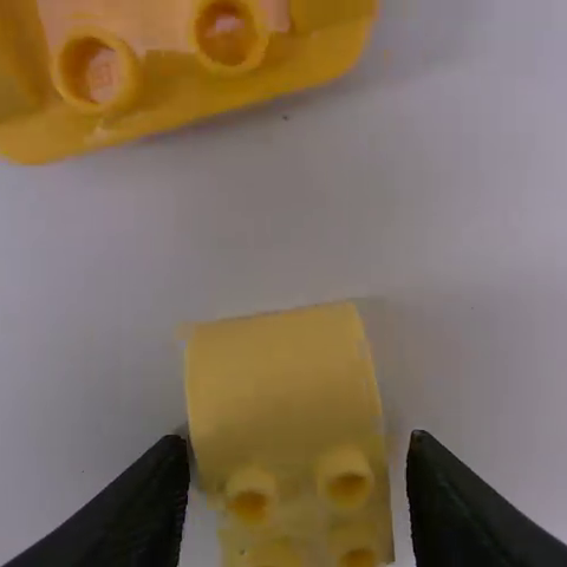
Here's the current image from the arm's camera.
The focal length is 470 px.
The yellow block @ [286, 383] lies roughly 1 inch from the fingertips.
